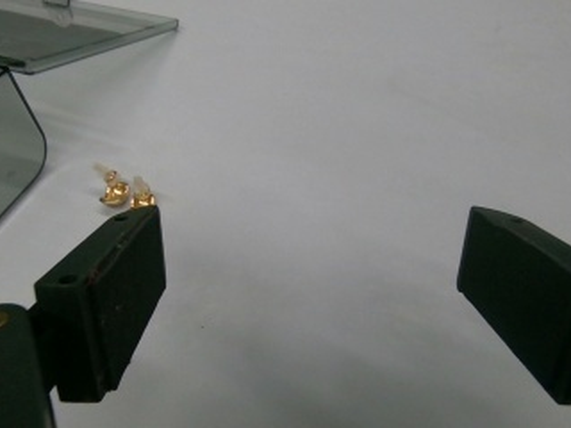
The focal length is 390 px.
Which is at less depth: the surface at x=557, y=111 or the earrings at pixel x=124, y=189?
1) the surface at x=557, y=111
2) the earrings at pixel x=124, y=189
2

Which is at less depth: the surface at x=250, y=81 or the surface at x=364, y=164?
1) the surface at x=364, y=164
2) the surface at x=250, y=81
1

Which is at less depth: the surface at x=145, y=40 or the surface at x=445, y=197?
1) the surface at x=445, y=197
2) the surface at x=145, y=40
1

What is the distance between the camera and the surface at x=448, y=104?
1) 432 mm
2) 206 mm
2

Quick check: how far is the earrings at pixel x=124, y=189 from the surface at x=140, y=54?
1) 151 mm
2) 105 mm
2

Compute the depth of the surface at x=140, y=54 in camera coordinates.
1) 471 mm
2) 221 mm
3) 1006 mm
2

